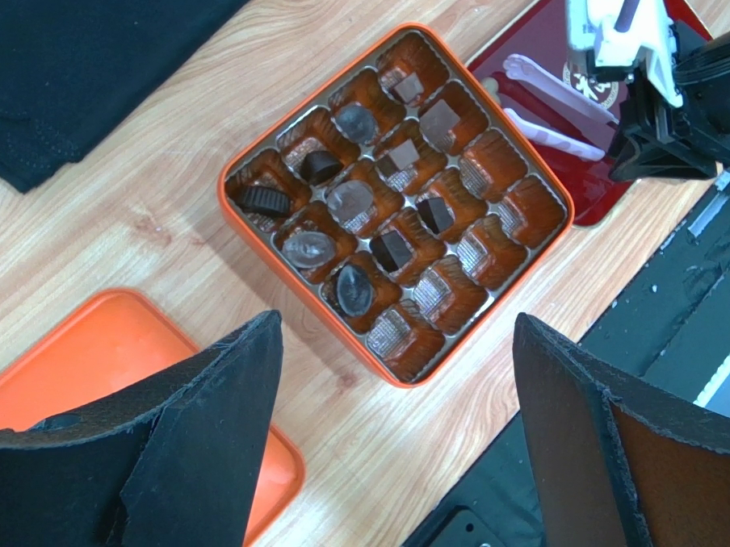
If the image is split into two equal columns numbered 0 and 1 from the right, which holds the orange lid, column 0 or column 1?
column 1

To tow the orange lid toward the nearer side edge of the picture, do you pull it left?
yes

